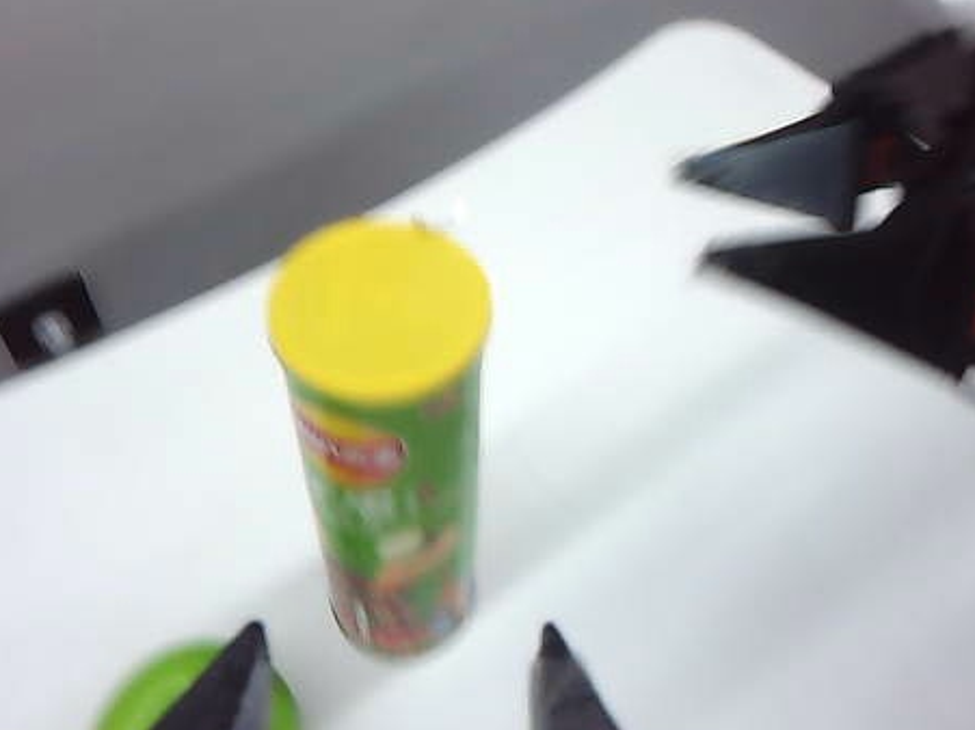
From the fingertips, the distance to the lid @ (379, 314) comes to 22.0 cm.
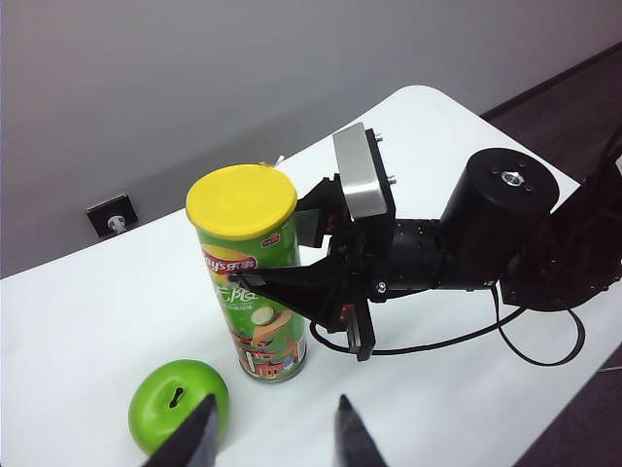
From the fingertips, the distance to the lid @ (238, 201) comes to 20.4 cm.
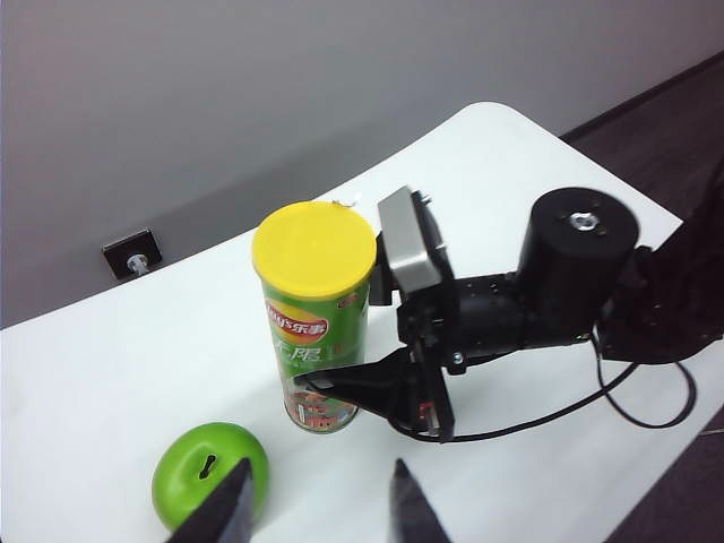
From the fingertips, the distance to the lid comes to 20.9 cm.
